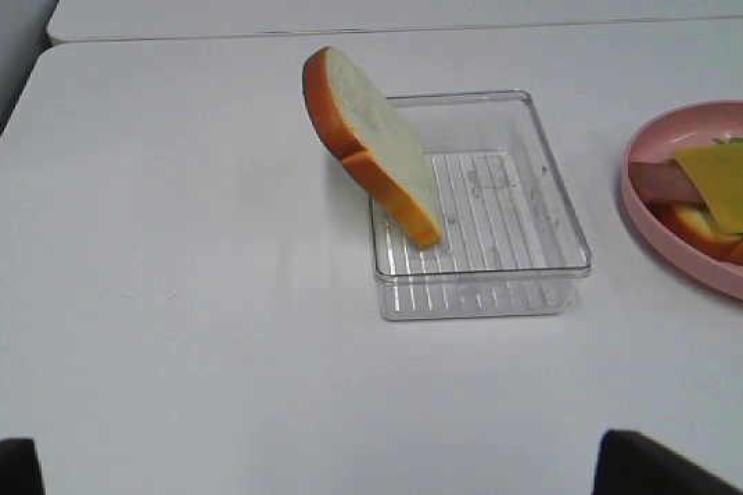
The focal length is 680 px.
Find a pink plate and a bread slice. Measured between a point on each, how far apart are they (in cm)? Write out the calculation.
Pink plate: pixel (700, 124), depth ≈ 54.9 cm
Bread slice: pixel (377, 146), depth ≈ 45.0 cm
Gap in the image plane ≈ 26.8 cm
Depth gap = 54.9 - 45.0 = 9.9 cm
Total distance = √(gap in the image plane² + depth gap²) = √(26.8² + 9.9²) = 28.6 cm
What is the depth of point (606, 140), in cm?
57.1
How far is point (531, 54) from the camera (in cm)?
66.1
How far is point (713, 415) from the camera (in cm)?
40.2
